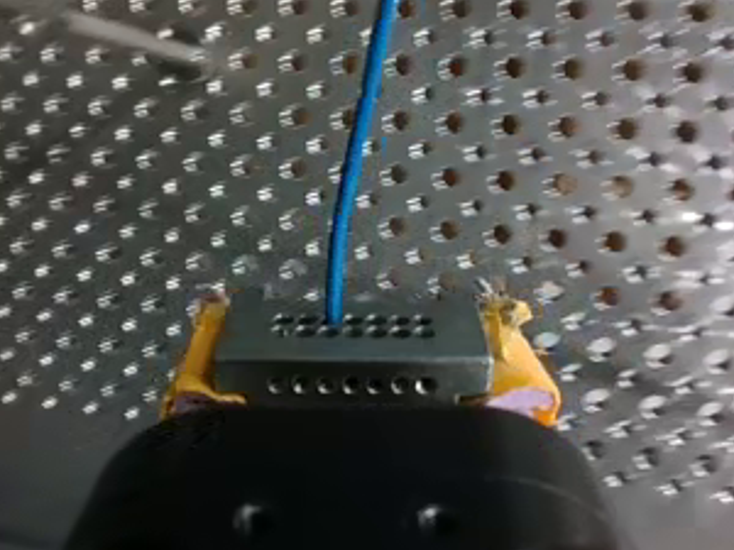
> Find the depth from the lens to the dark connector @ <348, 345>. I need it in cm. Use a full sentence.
The distance between the lens and the dark connector @ <348, 345> is 11.2 cm.
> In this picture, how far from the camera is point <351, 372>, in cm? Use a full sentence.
The distance between the lens and point <351, 372> is 11.0 cm.
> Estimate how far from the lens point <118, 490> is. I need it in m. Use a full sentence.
The distance from the camera to point <118, 490> is 0.077 m.
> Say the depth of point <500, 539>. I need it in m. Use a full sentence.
Relative to the camera, point <500, 539> sits at a depth of 0.070 m.
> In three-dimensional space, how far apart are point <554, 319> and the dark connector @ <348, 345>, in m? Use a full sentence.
Taking depth into account, point <554, 319> and the dark connector @ <348, 345> are 0.193 m apart.
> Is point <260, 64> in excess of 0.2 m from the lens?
Yes.
